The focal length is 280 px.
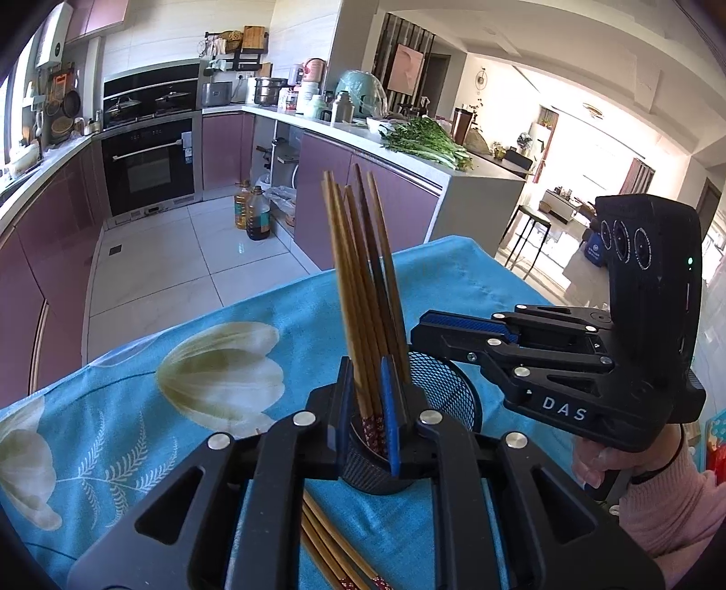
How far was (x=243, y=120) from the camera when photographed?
1.702m

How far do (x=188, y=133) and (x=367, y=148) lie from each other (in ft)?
5.317

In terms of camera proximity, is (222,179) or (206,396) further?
(222,179)

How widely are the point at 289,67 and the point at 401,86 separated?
1972 millimetres

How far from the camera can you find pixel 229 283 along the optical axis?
1349 millimetres

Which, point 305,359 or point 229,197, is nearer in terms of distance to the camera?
point 305,359

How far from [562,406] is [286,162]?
167.9 cm

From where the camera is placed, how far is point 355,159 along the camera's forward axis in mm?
913

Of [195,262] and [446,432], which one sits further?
[195,262]

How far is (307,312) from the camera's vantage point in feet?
0.985

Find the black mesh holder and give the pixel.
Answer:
(447, 400)

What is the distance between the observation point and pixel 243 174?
1.997m

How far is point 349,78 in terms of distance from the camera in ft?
4.149

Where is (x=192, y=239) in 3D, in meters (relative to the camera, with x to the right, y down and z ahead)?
(-1.134, -0.354, 1.557)

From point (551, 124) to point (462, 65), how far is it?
2.681m

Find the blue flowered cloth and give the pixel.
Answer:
(136, 409)

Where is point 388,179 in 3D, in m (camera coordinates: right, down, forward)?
(0.071, -0.352, 0.819)

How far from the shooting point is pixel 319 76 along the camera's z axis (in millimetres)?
1290

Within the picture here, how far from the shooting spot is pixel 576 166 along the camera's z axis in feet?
13.079

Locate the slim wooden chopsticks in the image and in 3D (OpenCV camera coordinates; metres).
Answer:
(363, 282), at (-0.001, -0.006, 0.152)
